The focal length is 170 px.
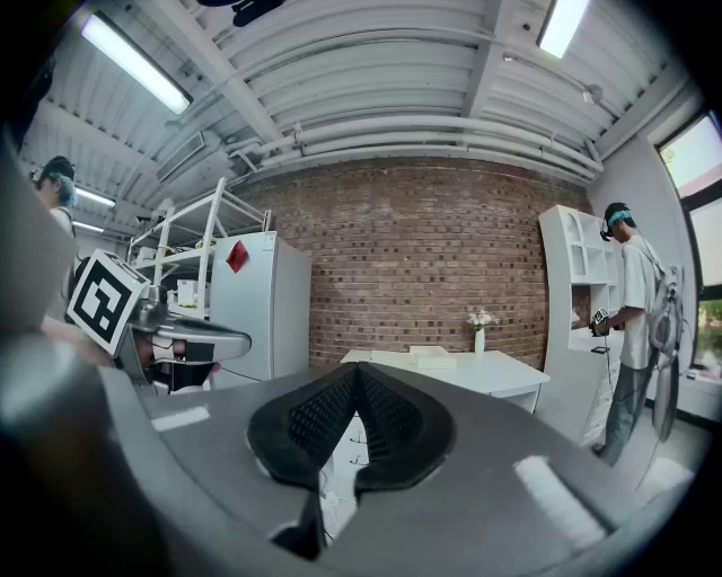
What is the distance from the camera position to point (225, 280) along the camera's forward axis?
0.895m

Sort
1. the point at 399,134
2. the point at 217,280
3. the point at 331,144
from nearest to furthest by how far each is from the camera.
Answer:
the point at 217,280 < the point at 399,134 < the point at 331,144

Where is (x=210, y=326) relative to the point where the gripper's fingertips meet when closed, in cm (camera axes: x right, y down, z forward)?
(-16.5, -0.4, 4.9)

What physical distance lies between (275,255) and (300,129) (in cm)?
130.8

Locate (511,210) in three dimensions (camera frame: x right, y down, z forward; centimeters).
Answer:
(138.9, -67.7, 118.6)

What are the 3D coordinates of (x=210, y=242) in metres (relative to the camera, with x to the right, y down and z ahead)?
(-1.019, -0.279, 0.924)

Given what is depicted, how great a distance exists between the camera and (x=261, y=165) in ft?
4.661

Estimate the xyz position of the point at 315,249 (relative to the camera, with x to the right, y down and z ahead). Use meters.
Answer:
(-0.397, -0.303, 1.466)

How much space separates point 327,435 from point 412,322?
1.297 m

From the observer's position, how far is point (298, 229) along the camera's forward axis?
151.5cm

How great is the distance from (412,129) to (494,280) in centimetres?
146.7

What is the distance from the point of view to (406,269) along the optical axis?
1.317 meters

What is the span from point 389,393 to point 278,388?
55mm

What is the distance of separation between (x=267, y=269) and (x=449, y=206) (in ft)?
4.791

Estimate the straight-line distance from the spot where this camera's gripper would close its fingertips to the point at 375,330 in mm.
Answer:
1262

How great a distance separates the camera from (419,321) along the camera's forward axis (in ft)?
4.162

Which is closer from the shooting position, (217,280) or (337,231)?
(217,280)

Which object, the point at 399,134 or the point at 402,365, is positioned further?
the point at 399,134

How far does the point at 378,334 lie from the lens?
1.315 m

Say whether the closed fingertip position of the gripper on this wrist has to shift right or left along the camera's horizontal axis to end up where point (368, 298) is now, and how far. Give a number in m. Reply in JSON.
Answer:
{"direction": "right", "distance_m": 0.072}

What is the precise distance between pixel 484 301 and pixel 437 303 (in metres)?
0.404

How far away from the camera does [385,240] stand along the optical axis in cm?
136.4

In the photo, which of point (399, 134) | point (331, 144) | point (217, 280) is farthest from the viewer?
point (331, 144)

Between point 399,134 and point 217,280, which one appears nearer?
point 217,280

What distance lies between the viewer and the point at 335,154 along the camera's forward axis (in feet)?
4.397

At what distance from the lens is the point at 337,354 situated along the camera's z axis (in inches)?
53.37

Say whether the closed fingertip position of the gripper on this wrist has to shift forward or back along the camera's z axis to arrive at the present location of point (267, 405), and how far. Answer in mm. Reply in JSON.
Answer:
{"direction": "back", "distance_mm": 53}
